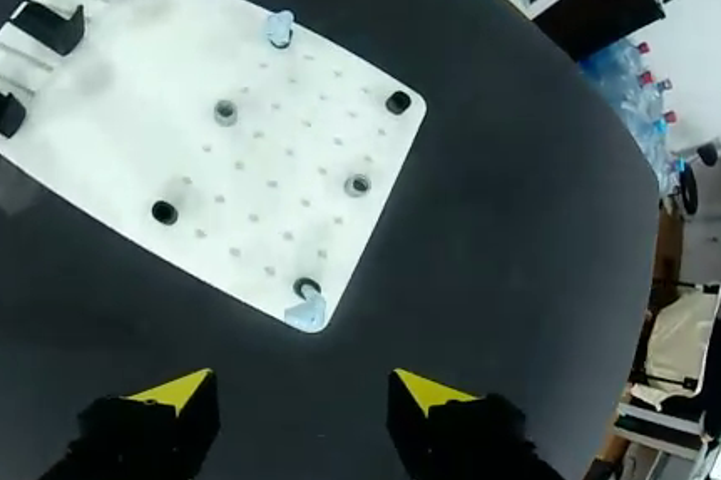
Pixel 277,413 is 0.0 cm above the work surface.
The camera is 18.6 cm above the work surface.
